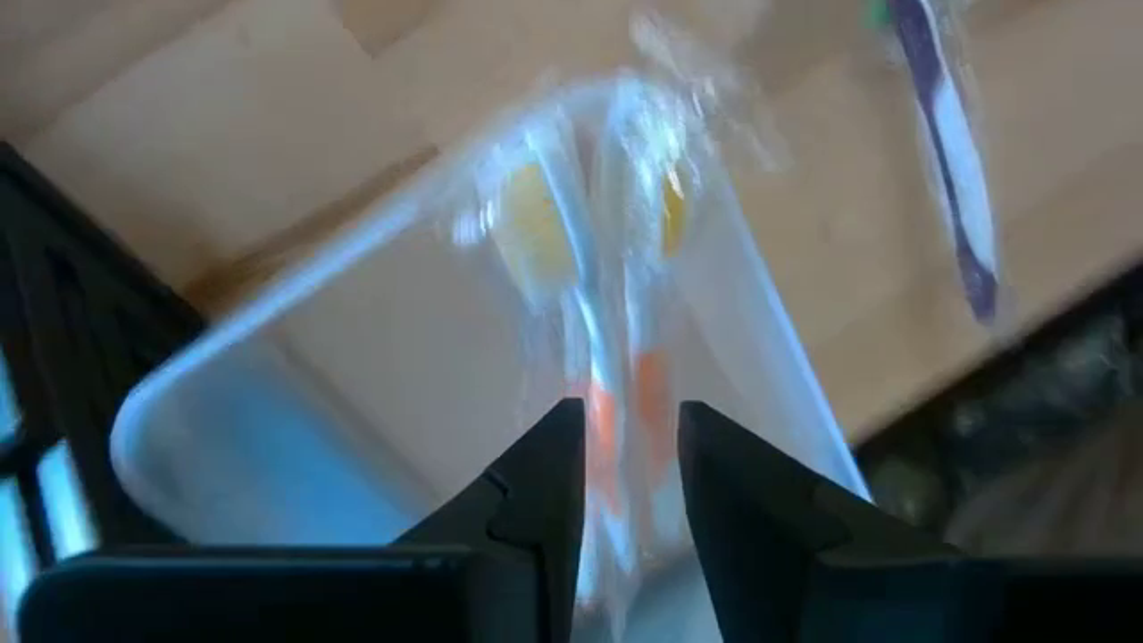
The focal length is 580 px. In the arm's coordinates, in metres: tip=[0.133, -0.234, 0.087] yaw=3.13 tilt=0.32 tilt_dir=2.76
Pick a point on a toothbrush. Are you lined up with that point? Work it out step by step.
Toothbrush: at (961, 186)
Going straight down, the gripper lands at: (529, 275)
Error right in the image ≈ 0.154 m
Error up in the image ≈ 0.020 m
Image right, in the arm's axes = (cos(yaw), sin(yaw)) = (cos(3.13), sin(3.13)) = (-1.000, 0.012)
Image up, in the arm's axes = (-sin(yaw), cos(yaw)) = (-0.012, -1.000)
Move = error right × image right + error up × image up = 0.154 × (-1.000, 0.012) + 0.020 × (-0.012, -1.000) = (-0.154, -0.018) m
New position = tip + move = (0.133, -0.234) + (-0.154, -0.018) = (-0.021, -0.252) m
Length of the move = √((-0.154)² + (-0.018)²) = 0.155 m
Lined up (within 0.02 m)? 0.155 ≥ 0.02, so no
